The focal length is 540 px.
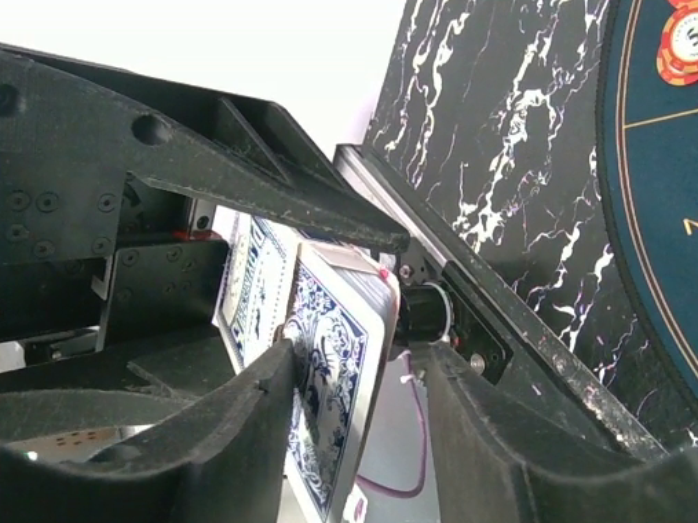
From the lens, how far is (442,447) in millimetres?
110

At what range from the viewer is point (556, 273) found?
17.21 inches

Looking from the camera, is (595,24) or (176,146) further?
(595,24)

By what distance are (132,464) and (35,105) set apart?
0.105m

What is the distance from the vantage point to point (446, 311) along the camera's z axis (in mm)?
550

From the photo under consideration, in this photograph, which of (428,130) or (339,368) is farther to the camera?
(428,130)

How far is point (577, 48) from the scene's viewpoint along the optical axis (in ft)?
1.353

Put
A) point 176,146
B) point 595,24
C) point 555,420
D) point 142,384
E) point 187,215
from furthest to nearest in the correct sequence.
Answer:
point 555,420, point 595,24, point 187,215, point 142,384, point 176,146

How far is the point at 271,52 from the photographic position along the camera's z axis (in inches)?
25.65

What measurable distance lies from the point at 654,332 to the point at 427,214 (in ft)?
0.939

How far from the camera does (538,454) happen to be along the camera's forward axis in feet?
0.235

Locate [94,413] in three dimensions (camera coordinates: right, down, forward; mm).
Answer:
(-84, 50, 177)

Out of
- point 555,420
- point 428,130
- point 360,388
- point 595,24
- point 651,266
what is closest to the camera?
point 360,388

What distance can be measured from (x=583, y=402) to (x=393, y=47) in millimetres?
450

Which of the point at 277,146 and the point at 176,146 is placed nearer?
the point at 176,146

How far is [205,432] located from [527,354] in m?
0.431

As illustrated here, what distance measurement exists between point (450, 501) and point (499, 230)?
421 mm

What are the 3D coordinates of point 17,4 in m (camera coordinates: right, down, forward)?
(-0.318, -0.246, 0.532)

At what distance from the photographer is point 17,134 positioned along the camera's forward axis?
13.4 centimetres

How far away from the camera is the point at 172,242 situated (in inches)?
7.88

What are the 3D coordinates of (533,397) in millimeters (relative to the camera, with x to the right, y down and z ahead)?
(163, 120, 468)

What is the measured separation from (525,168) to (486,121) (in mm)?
69

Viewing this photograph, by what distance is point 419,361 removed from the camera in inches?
24.18
